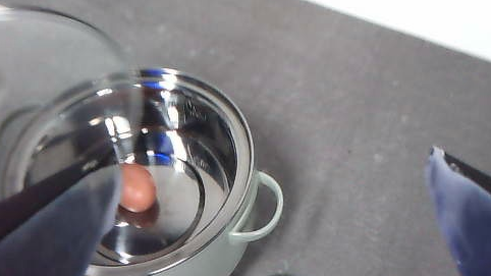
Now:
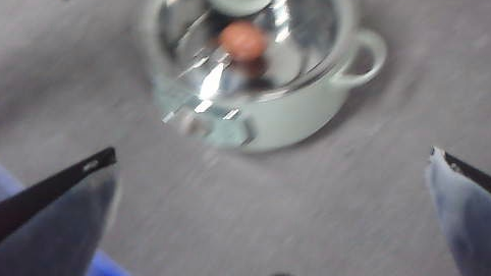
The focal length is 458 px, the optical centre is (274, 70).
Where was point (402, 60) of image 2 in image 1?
[306, 184]
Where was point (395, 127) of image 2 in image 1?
[303, 266]
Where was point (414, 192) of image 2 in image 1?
out of view
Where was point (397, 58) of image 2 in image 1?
[301, 182]
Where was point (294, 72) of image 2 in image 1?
[192, 216]
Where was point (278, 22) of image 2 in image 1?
[172, 155]
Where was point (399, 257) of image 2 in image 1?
out of view
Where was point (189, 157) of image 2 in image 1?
out of view
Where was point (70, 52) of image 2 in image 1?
out of view
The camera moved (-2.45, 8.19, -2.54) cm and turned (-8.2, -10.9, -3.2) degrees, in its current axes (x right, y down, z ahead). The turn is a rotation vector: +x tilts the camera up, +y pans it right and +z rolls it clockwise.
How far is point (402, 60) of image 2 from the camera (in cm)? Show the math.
In image 1: (306, 184)
Lens distortion: small
Corrected for the turn = (306, 184) rotated by (8.2, 10.9, 3.2) degrees = (389, 123)
Disparity in y = 123 − 60 = 63 px
Pixels from centre = 123 − 70 = 53 px
Depth = (focal length × move down − pixels from centre × move ahead) / disparity = (458 × 8.19 − 53 × (-2.54)) / 63 = (3751.02 − (-134.62)) / 63 = 3885.64 / 63 = 61.7 cm
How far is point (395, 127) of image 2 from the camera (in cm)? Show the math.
In image 1: (303, 266)
Lens distortion: small
Corrected for the turn = (303, 266) rotated by (8.2, 10.9, 3.2) degrees = (380, 200)
Disparity in y = 200 − 127 = 73 px
Pixels from centre = 200 − 70 = 130 px
Depth = (focal length × move down − pixels from centre × move ahead) / disparity = (458 × 8.19 − 130 × (-2.54)) / 73 = (3751.02 − (-330.2)) / 73 = 4081.22 / 73 = 55.9 cm
